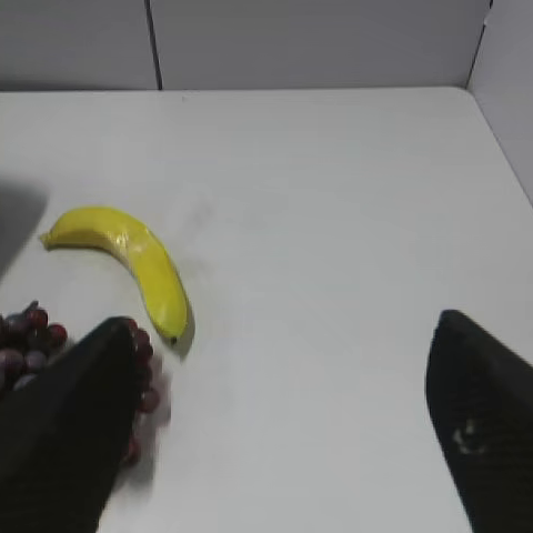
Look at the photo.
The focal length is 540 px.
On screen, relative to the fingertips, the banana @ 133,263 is higher.
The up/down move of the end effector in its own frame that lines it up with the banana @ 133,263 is 13.8 centimetres down.
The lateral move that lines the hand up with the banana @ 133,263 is 12.7 centimetres left.
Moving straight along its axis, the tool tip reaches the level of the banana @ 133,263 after 33.2 centimetres.
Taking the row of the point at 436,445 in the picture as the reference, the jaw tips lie above it.
